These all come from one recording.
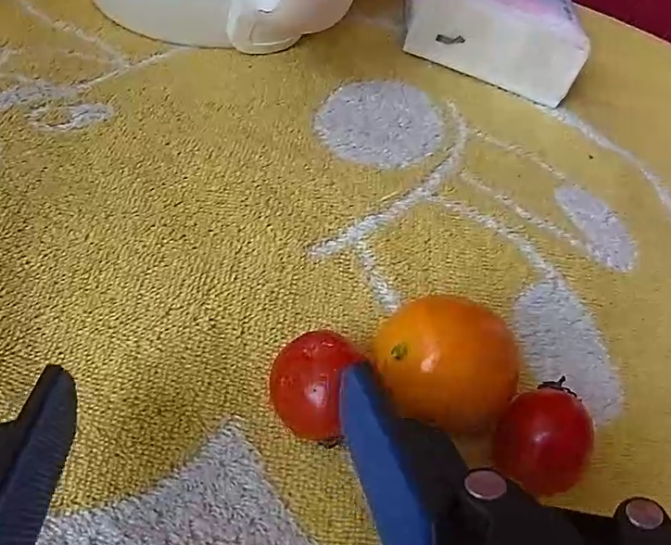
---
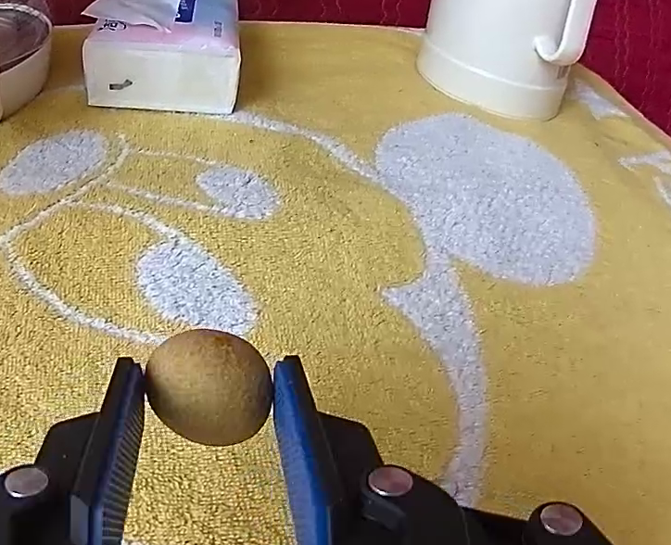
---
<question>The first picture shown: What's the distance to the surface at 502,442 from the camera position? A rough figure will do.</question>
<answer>about 14 cm</answer>
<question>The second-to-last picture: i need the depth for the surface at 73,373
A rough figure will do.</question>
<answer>about 14 cm</answer>
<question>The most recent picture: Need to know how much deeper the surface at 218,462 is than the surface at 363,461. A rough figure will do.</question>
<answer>about 8 cm</answer>
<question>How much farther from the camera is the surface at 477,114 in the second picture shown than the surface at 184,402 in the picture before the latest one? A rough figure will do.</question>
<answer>25 cm</answer>
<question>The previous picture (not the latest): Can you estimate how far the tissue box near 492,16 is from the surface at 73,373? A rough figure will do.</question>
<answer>about 23 cm</answer>
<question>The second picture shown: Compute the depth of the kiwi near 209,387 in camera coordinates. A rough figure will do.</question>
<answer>about 12 cm</answer>
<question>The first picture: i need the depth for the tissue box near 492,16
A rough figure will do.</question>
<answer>about 25 cm</answer>
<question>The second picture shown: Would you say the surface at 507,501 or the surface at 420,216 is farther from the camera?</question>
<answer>the surface at 420,216</answer>
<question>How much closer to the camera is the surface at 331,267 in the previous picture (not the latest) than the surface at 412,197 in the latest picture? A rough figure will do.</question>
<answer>11 cm</answer>
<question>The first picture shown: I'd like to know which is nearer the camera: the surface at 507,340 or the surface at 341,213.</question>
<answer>the surface at 507,340</answer>
